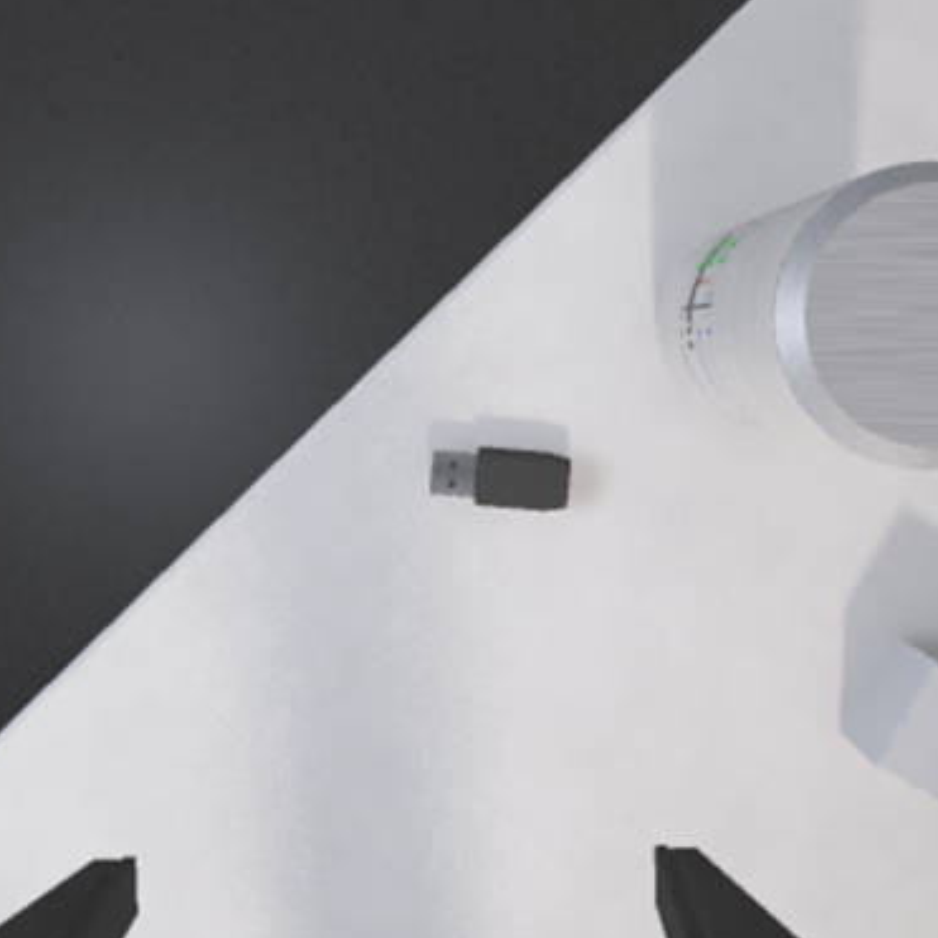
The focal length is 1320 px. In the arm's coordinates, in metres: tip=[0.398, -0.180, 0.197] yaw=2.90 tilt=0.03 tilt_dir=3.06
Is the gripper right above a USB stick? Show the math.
USB stick: pixel (504, 479)
Going straight down, the gripper lands at: (427, 548)
Offset right in the picture ≈ 0.021 m
Offset up in the picture ≈ 0.020 m
Picture right, in the arm's axes = (cos(yaw), sin(yaw)) = (cos(2.90), sin(2.90)) = (-0.971, 0.239)
Picture up, in the arm's axes = (-sin(yaw), cos(yaw)) = (-0.239, -0.971)
Move = offset right * picture right + offset up * picture up = 0.021 * (-0.971, 0.239) + 0.020 * (-0.239, -0.971) = (-0.025, -0.014) m
New position = tip + move = (0.398, -0.180) + (-0.025, -0.014) = (0.373, -0.194) m
Distance to move = sqrt((-0.025)^2 + (-0.014)^2) = 0.029 m
Lined up (within 0.02 m)? 0.029 >= 0.02, so no
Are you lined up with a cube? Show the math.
Cube: pixel (936, 729)
Going straight down, the gripper lands at: (427, 548)
Offset right in the picture ≈ 0.126 m
Offset up in the picture ≈ -0.045 m
Picture right, in the arm's axes = (cos(yaw), sin(yaw)) = (cos(2.90), sin(2.90)) = (-0.971, 0.239)
Picture up, in the arm's axes = (-sin(yaw), cos(yaw)) = (-0.239, -0.971)
Move = offset right * picture right + offset up * picture up = 0.126 * (-0.971, 0.239) + (-0.045) * (-0.239, -0.971) = (-0.112, 0.074) m
New position = tip + move = (0.398, -0.180) + (-0.112, 0.074) = (0.286, -0.106) m
Distance to move = sqrt((-0.112)^2 + 0.074^2) = 0.134 m
Lined up (within 0.02 m)? 0.134 >= 0.02, so no
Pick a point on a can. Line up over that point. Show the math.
Can: pixel (881, 317)
Going straight down, the gripper lands at: (427, 548)
Offset right in the picture ≈ 0.080 m
Offset up in the picture ≈ 0.058 m
Picture right, in the arm's axes = (cos(yaw), sin(yaw)) = (cos(2.90), sin(2.90)) = (-0.971, 0.239)
Picture up, in the arm's axes = (-sin(yaw), cos(yaw)) = (-0.239, -0.971)
Move = offset right * picture right + offset up * picture up = 0.080 * (-0.971, 0.239) + 0.058 * (-0.239, -0.971) = (-0.092, -0.037) m
New position = tip + move = (0.398, -0.180) + (-0.092, -0.037) = (0.306, -0.217) m
Distance to move = sqrt((-0.092)^2 + (-0.037)^2) = 0.099 m
Lined up before moving (within 0.02 m)? 0.099 >= 0.02, so no
